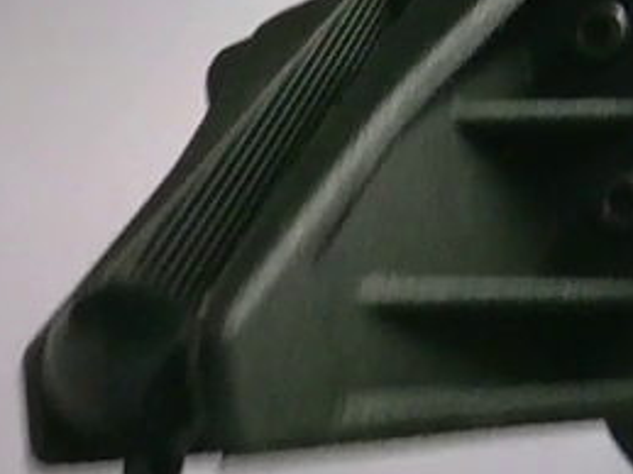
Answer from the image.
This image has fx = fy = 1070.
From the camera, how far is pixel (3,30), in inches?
33.4 in.
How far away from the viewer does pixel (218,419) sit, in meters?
0.088 m.
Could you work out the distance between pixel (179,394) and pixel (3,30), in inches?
32.1 in.
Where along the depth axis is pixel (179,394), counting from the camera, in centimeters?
9.1 cm.
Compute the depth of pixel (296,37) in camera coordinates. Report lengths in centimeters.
14.0 cm.
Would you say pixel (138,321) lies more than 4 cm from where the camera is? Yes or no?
Yes.
